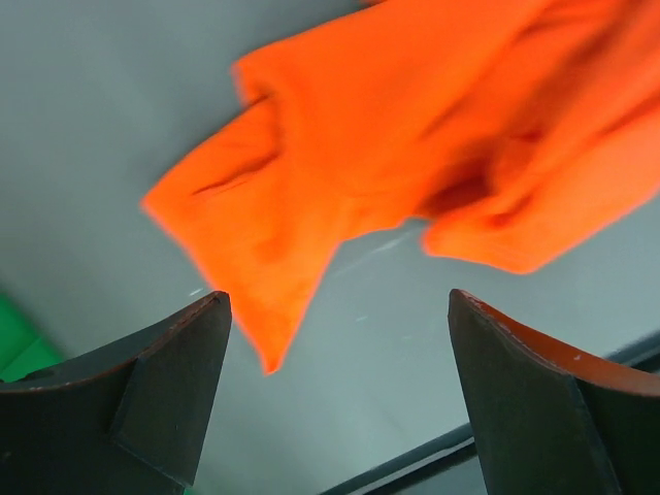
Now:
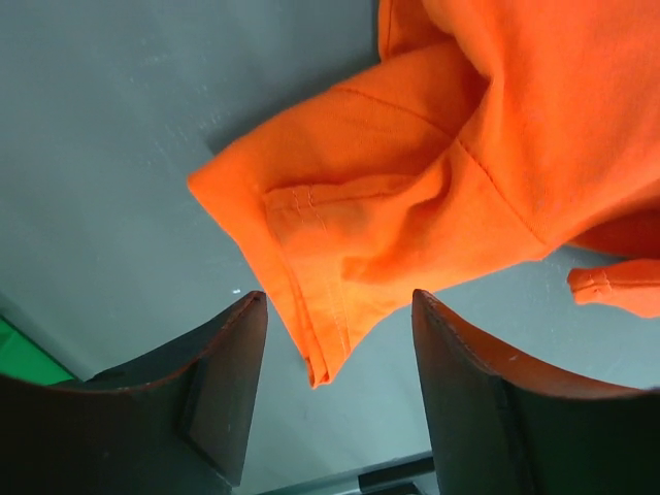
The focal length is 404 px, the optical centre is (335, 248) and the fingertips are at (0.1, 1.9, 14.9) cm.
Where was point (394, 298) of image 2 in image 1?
[302, 279]
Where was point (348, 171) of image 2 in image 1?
[232, 175]
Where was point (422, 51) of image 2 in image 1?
[265, 100]
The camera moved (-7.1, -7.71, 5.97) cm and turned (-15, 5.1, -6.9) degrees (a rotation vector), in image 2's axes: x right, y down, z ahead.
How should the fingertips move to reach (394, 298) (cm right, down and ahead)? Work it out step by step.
Same point in image 1: (302, 279)
Lens distortion: small
Without the rotation = (302, 279) rotated by (15, -5.1, 6.9) degrees = (267, 166)
Parallax in y = 166 - 298 = -132 px
Pixels from centre = 166 - 248 = -82 px
Depth = (focal length * move down - pixels from centre * move ahead) / parallax = (404 * (-7.71) - (-82) * 5.97) / (-132) = (-3114.84 - (-489.54)) / (-132) = -2625.3 / (-132) = 19.9 cm
Right of the camera = (x - centre x) * depth / focal length = (394 - 335) * 19.9 / 404 = 2.9 cm
Down from the camera = (y - centre y) * depth / focal length = (298 - 248) * 19.9 / 404 = 2.5 cm
From the fingertips = (right, down, depth) - fingertips = (2.9, 2.5, 19.9) - (0.1, 1.9, 14.9) = (2.8, 0.6, 5.0) cm
Between the fingers? no
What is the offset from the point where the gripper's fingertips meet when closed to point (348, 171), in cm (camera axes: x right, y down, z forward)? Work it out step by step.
Same point in image 1: (232, 175)
Lens distortion: small
Without the rotation = (232, 175) rotated by (15, -5.1, 6.9) degrees = (199, 38)
Parallax in x = 199 - 348 = -149 px
Pixels from centre = 199 - 335 = -136 px
Depth = (focal length * move right - pixels from centre * move ahead) / parallax = (404 * (-7.1) - (-136) * 5.97) / (-149) = (-2868.4 - (-811.92)) / (-149) = -2056.48 / (-149) = 13.8 cm
Right of the camera = (x - centre x) * depth / focal length = (348 - 335) * 13.8 / 404 = 0.4 cm
Down from the camera = (y - centre y) * depth / focal length = (171 - 248) * 13.8 / 404 = -2.6 cm
From the fingertips = (right, down, depth) - fingertips = (0.4, -2.6, 13.8) - (0.1, 1.9, 14.9) = (0.3, -4.5, -1.1) cm
Between the fingers? no
